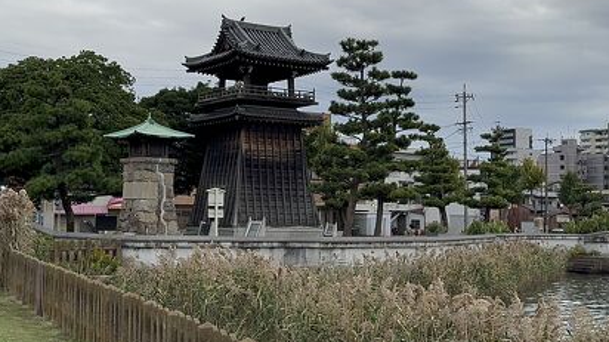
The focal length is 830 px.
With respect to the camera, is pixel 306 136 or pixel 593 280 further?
pixel 306 136

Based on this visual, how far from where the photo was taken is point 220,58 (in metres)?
37.5

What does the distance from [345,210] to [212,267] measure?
3824 cm

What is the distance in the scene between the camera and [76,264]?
16.3m

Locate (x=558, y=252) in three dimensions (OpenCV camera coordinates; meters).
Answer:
(11.98, 3.83, 39.58)

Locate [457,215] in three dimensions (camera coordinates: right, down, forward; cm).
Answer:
(1271, 367, 6927)

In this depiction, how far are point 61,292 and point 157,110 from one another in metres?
30.8

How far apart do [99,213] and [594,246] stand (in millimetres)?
35054

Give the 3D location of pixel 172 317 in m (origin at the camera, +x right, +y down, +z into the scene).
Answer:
(-1.15, 1.27, 7.23)

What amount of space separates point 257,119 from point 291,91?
2605 millimetres

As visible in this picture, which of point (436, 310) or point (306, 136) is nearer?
point (436, 310)

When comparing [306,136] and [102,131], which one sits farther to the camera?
[306,136]

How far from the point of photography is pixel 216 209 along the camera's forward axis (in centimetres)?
2921

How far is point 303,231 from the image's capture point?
35.7 metres

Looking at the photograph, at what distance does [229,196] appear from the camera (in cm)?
3612

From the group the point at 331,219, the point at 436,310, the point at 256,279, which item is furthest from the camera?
the point at 331,219

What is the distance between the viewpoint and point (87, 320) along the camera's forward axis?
10543 mm

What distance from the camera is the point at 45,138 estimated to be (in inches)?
1267

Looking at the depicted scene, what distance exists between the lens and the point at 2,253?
18150 mm

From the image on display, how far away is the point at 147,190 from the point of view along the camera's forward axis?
96.8 ft

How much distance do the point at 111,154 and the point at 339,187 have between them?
39.2 feet

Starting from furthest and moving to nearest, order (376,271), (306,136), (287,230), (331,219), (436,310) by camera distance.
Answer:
1. (331,219)
2. (306,136)
3. (287,230)
4. (376,271)
5. (436,310)

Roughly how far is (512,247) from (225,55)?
15.2 meters
